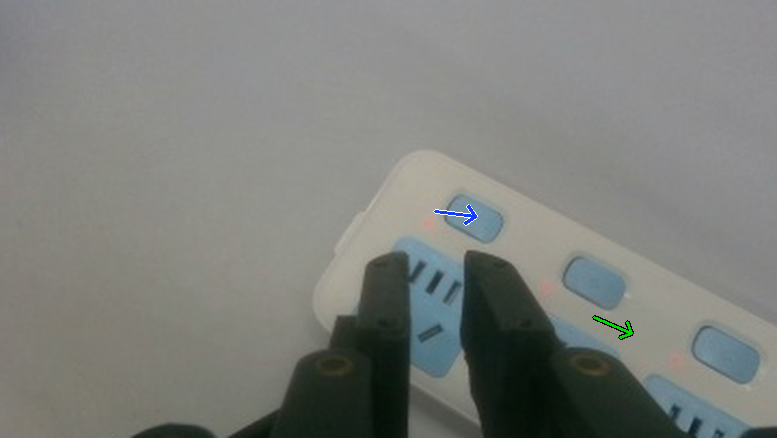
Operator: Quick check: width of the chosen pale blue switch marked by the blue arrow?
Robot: About 1.2 centimetres
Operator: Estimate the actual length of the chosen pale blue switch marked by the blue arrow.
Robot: About 1.9 centimetres
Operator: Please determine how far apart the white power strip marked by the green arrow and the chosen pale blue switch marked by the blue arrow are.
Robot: About 5.8 centimetres
